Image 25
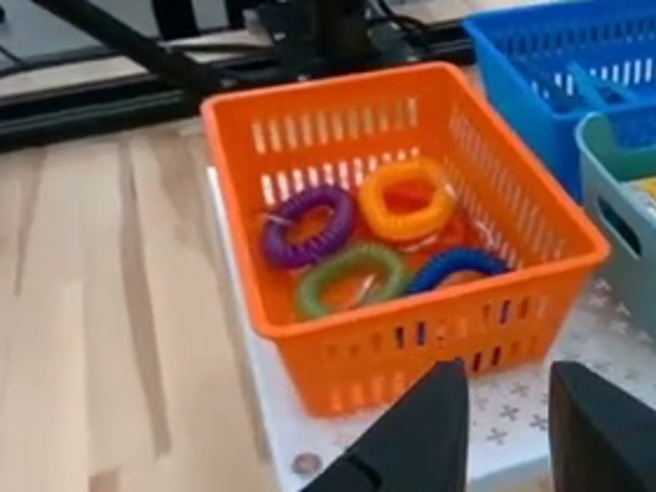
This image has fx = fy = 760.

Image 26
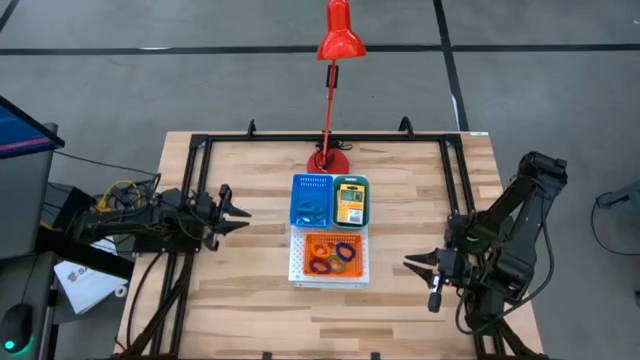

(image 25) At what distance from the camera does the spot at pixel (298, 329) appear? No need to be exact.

The distance from the camera to the spot at pixel (298, 329) comes out to 9 inches.

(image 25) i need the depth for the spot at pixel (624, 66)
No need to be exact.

By my estimate, the spot at pixel (624, 66) is 16 inches from the camera.

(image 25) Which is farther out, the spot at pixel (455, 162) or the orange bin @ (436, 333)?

Between the spot at pixel (455, 162) and the orange bin @ (436, 333), the more distant from the lens is the spot at pixel (455, 162).

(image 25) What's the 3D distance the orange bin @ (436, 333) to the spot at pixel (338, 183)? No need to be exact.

The 3D distance between the orange bin @ (436, 333) and the spot at pixel (338, 183) comes to 5 inches.

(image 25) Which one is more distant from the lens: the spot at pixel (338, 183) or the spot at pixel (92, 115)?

Ranking the spot at pixel (338, 183) and the spot at pixel (92, 115) by depth, the farther comes out as the spot at pixel (92, 115).

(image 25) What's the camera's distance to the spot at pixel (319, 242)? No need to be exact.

The spot at pixel (319, 242) appears at a camera distance of 12 inches.

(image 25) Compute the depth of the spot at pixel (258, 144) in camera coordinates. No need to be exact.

The z-distance from the camera to the spot at pixel (258, 144) is 13 inches.

